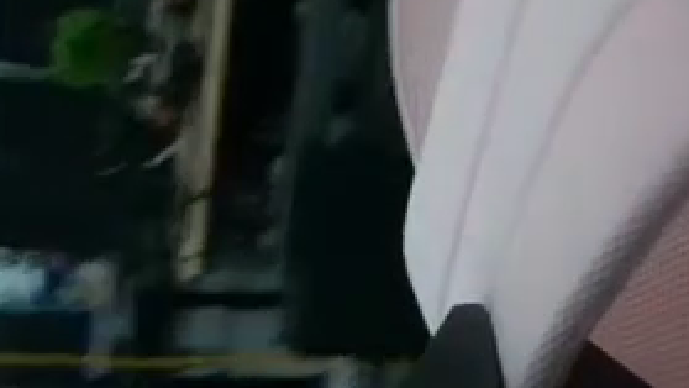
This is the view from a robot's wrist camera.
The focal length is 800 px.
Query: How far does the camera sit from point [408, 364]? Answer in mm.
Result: 2221 millimeters.
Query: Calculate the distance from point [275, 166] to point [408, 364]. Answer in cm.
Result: About 74.3 centimeters, straight-line.
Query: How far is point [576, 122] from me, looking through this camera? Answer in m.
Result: Its depth is about 0.095 meters.
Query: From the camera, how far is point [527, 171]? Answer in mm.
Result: Approximately 104 millimeters.
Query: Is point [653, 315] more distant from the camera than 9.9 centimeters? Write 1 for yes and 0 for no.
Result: 1
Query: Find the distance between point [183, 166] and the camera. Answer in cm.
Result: That's 244.6 centimeters.
